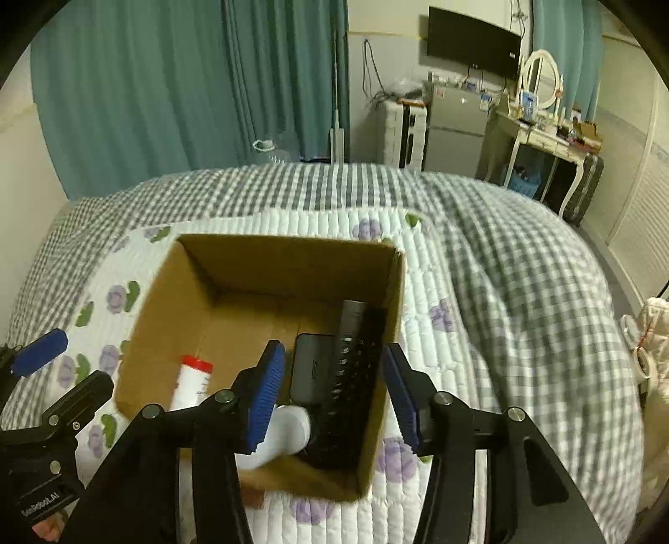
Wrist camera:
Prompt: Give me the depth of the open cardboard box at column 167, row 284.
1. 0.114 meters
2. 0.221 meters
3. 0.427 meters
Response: 2

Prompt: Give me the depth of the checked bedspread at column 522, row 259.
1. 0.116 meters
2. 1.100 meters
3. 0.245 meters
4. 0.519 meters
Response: 3

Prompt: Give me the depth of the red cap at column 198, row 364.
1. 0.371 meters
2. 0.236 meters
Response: 2

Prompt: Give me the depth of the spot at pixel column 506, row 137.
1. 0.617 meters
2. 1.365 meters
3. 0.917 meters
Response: 2

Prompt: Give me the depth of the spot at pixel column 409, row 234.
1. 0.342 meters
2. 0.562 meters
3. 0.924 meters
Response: 1

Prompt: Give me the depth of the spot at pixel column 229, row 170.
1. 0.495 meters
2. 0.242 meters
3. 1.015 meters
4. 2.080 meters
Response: 1

